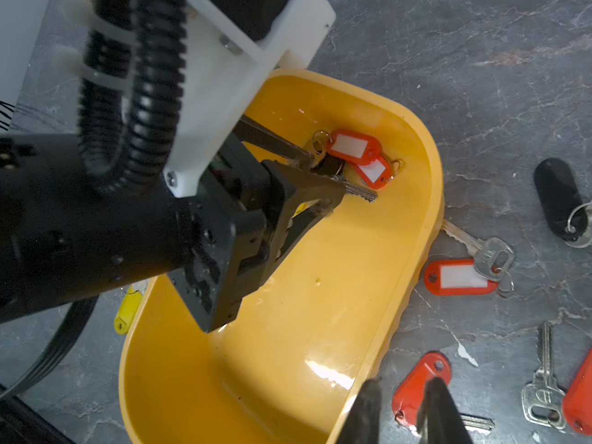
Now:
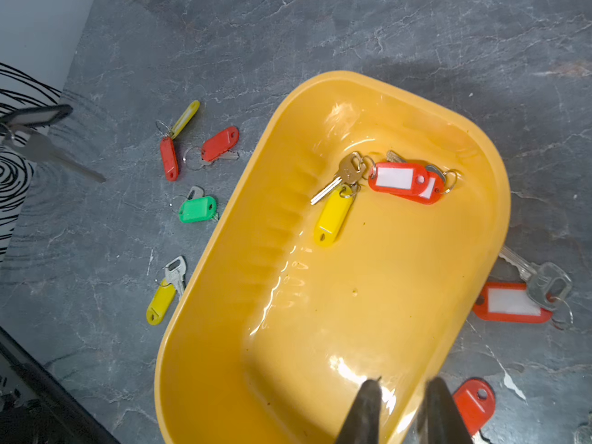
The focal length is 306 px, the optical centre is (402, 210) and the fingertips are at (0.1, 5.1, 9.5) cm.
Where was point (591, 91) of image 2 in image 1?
[525, 77]
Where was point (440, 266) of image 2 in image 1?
[393, 249]
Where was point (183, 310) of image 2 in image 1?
[145, 310]
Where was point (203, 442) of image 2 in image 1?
[170, 438]
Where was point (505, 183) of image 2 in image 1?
[438, 164]
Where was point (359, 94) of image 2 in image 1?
[307, 89]
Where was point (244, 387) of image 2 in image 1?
[215, 385]
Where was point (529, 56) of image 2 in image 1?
[469, 47]
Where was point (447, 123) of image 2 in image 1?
[386, 111]
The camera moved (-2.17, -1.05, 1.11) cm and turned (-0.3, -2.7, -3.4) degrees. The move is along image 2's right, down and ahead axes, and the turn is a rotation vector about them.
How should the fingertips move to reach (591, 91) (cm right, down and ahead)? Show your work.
In image 1: (525, 77)
Lens distortion: small
Without the rotation = (525, 77) rotated by (0.3, 2.7, 3.4) degrees = (550, 80)
Disparity in x = 550 - 591 = -41 px
Pixels from centre = 550 - 402 = 148 px
Depth = (focal length * move right - pixels from centre * move ahead) / disparity = (306 * (-2.17) - 148 * 1.11) / (-41) = (-664.02 - 164.28) / (-41) = -828.3 / (-41) = 20.2 cm
Right of the camera ~ 12.5 cm
Down from the camera ~ -7.3 cm
From the fingertips = (right, down, depth) - fingertips = (12.5, -7.3, 20.2) - (0.1, 5.1, 9.5) = (12.4, -12.4, 10.7) cm
Between the fingers? no
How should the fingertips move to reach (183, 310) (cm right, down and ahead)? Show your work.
In image 1: (145, 310)
Lens distortion: small
Without the rotation = (145, 310) rotated by (0.3, 2.7, 3.4) degrees = (164, 290)
Disparity in y = 290 - 310 = -20 px
Pixels from centre = 290 - 210 = 80 px
Depth = (focal length * move down - pixels from centre * move ahead) / disparity = (306 * (-1.05) - 80 * 1.11) / (-20) = (-321.3 - 88.8) / (-20) = -410.1 / (-20) = 20.5 cm
Right of the camera ~ -14.7 cm
Down from the camera ~ 6.2 cm
From the fingertips = (right, down, depth) - fingertips = (-14.7, 6.2, 20.5) - (0.1, 5.1, 9.5) = (-14.8, 1.1, 11.0) cm
Between the fingers? no
